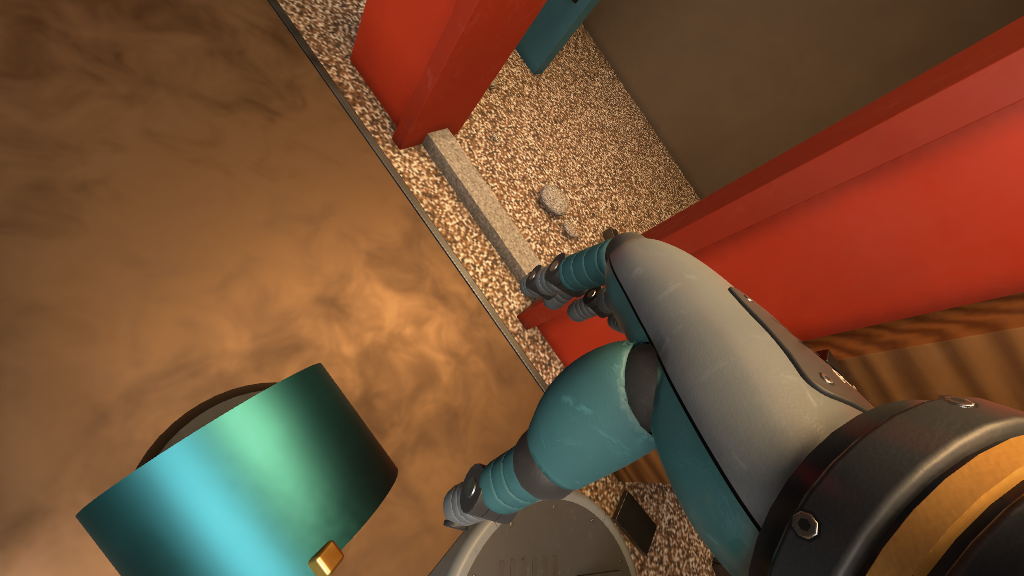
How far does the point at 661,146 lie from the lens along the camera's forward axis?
2.054 meters

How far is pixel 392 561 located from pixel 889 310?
2.518ft

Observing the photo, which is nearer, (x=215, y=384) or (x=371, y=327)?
(x=215, y=384)

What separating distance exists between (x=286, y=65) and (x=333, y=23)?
0.806 metres

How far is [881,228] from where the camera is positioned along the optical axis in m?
0.557

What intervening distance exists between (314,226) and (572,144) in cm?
133.7

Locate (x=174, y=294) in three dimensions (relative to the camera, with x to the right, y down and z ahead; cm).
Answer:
(-30.8, 0.6, 35.2)

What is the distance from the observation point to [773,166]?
675 millimetres

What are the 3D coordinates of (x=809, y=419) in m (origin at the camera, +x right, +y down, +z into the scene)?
(0.052, 0.023, 0.067)

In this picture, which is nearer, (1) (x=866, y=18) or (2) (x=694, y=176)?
(1) (x=866, y=18)

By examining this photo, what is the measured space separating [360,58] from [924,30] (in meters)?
1.926

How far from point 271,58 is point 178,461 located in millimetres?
510

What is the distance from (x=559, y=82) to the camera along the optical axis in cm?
170.2

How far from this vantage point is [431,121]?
104.7 centimetres

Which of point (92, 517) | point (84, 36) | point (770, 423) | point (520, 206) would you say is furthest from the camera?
point (520, 206)

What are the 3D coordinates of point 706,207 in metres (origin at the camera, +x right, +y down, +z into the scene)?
(0.368, -0.152, 0.730)

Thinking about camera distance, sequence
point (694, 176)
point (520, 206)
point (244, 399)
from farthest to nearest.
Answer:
point (694, 176) > point (520, 206) > point (244, 399)

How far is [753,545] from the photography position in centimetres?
6.3

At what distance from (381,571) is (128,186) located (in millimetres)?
433

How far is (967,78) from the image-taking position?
42.5cm

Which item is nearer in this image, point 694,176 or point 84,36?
point 84,36

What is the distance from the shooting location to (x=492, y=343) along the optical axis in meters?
0.523

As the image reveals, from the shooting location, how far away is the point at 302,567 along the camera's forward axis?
18.6 centimetres
